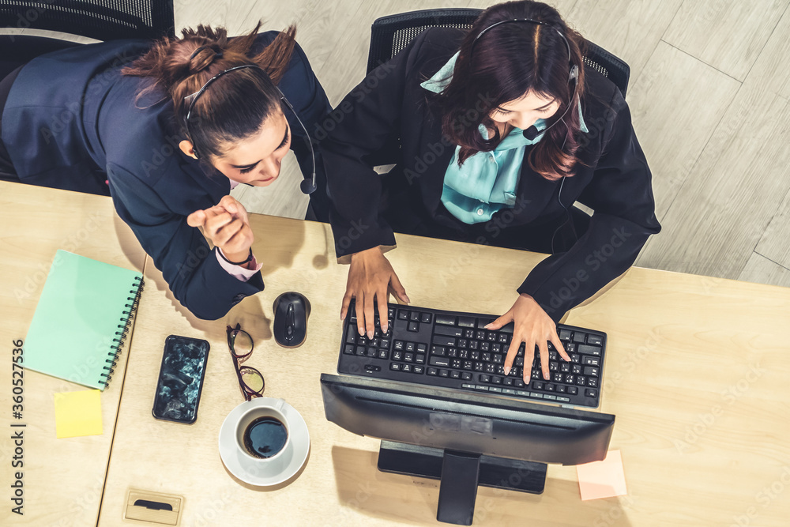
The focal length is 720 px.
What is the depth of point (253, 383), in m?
1.185
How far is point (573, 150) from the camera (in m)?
1.131
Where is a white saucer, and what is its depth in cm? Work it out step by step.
Pixel: (264, 465)
Edge pixels: (220, 456), (309, 437)
Apparent size = sqrt((309 - 220)**2 + (456 - 437)**2) = 91 px
Actual size ~ 14.2 cm
Distance from the camera = focal length * actual size / apparent size = 720 * 14.2 / 91 = 112.4 cm
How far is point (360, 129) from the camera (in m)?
1.246
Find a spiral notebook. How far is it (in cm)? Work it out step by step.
Pixel: (81, 320)
Edge pixels: (59, 377), (103, 263)
Apparent size = sqrt((103 - 59)**2 + (377 - 263)**2) = 122 px
Actual size ~ 20.1 cm
Distance from the camera = focal length * actual size / apparent size = 720 * 20.1 / 122 = 118.6 cm
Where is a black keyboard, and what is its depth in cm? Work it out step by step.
Pixel: (472, 357)
Edge pixels: (344, 340), (600, 371)
Apparent size = sqrt((600 - 344)**2 + (371 - 340)**2) = 258 px
Actual size ~ 40.5 cm
Distance from the camera = focal length * actual size / apparent size = 720 * 40.5 / 258 = 113.0 cm
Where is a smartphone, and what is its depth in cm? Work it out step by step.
Pixel: (180, 379)
Edge pixels: (172, 420), (189, 337)
Apparent size = sqrt((189 - 172)**2 + (420 - 337)**2) = 85 px
Actual size ~ 13.8 cm
Distance from the camera = focal length * actual size / apparent size = 720 * 13.8 / 85 = 116.9 cm
